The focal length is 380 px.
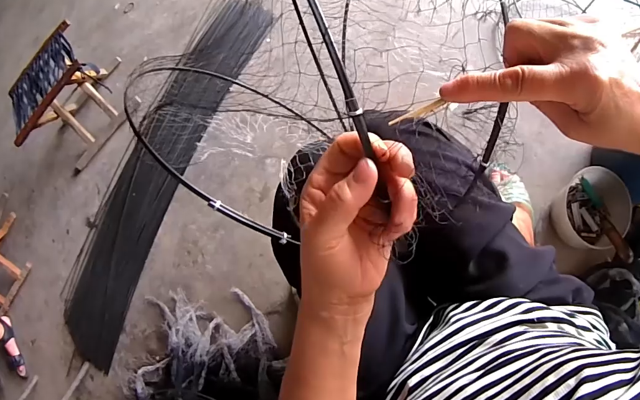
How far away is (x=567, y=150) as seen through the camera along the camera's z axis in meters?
0.727

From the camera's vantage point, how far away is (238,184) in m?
0.902

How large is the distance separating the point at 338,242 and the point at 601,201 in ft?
2.325

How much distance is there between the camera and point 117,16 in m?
1.183

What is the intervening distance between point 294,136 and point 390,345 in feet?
0.934

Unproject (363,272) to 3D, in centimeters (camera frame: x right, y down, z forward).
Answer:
(3.1, 5.2, 27.1)

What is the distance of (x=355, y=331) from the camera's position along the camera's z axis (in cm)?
29.1

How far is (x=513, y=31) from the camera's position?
0.614ft

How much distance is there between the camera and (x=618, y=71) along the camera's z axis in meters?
0.156

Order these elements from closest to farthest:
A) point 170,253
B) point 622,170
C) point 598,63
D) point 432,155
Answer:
1. point 598,63
2. point 432,155
3. point 622,170
4. point 170,253

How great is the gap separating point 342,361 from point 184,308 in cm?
66.1

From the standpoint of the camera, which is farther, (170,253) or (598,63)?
(170,253)

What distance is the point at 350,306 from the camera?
0.277 metres

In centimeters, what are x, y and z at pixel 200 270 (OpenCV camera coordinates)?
(-28.8, 16.9, 88.5)

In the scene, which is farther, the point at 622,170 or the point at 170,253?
the point at 170,253

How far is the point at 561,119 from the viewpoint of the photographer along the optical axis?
189 mm

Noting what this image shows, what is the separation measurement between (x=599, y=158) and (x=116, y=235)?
120.5 centimetres

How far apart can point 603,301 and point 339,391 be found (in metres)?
0.669

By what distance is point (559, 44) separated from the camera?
17.0 cm

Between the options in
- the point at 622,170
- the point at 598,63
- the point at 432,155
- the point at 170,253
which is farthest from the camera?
the point at 170,253

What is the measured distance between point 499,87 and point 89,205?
1.154 metres

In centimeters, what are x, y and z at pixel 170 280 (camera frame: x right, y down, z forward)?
(-37.5, 20.0, 89.3)
